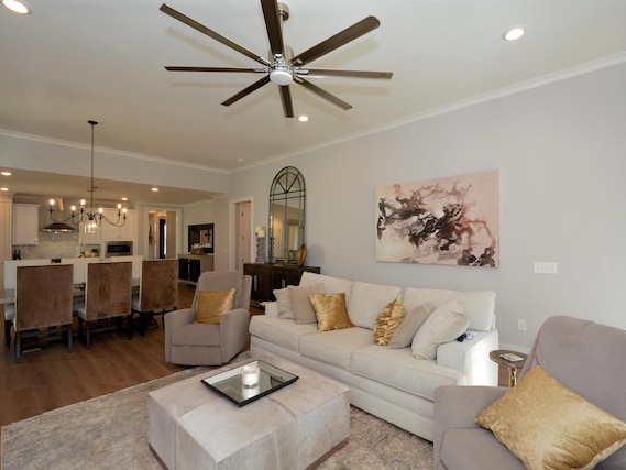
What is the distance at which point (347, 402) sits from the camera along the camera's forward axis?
2.04m

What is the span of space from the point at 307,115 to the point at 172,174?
144 inches

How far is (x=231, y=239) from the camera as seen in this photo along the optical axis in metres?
7.46

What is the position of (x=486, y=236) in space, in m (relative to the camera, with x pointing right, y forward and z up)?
(2.01, 3.58, -0.01)

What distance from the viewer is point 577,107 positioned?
10.0 feet

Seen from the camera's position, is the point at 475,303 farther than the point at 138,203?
No

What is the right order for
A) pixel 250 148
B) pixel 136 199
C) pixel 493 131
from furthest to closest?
1. pixel 136 199
2. pixel 250 148
3. pixel 493 131

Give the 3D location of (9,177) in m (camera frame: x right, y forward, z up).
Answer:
(-5.44, 5.65, 1.03)

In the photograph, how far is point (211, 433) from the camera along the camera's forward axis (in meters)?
1.58

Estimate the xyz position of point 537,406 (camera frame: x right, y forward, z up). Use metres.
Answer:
(0.97, 1.33, -0.74)

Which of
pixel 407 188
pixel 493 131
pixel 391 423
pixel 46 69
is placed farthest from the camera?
pixel 407 188

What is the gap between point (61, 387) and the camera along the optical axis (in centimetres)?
293

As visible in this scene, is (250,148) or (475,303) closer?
(475,303)

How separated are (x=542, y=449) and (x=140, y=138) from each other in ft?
18.8

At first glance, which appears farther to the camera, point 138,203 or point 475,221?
point 138,203

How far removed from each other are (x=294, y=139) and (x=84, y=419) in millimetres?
4331

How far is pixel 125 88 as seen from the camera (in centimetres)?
339

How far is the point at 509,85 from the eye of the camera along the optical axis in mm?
3362

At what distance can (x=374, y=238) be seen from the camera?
4663 millimetres

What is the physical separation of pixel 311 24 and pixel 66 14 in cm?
179

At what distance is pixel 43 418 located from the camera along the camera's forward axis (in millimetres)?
2421

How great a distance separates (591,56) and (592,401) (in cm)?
310

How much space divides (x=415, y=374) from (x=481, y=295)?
36.8 inches
